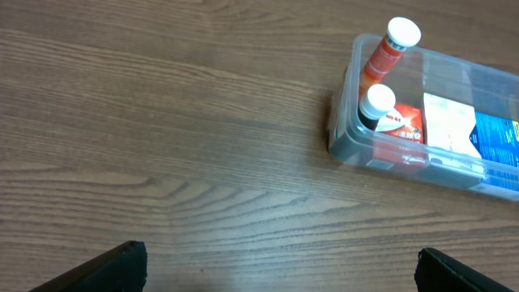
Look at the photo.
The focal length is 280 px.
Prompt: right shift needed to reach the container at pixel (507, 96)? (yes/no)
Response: Yes.

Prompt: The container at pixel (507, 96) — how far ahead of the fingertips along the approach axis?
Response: Around 30.1 centimeters to go.

